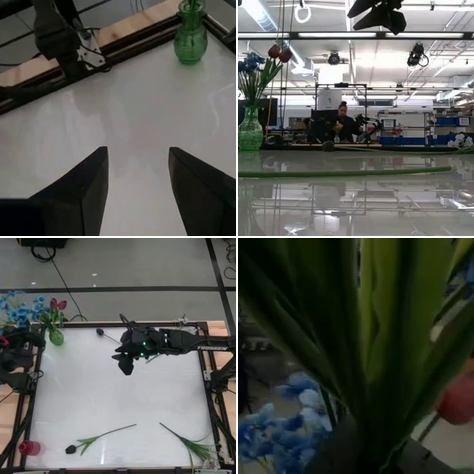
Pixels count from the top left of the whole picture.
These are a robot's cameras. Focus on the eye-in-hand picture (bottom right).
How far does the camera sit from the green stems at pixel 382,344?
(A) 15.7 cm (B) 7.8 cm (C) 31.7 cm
B
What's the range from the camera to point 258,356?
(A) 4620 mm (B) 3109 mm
B
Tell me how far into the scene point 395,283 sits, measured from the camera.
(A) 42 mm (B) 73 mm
B
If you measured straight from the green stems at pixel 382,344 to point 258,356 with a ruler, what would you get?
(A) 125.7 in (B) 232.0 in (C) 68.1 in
A
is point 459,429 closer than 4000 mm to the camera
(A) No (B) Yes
B
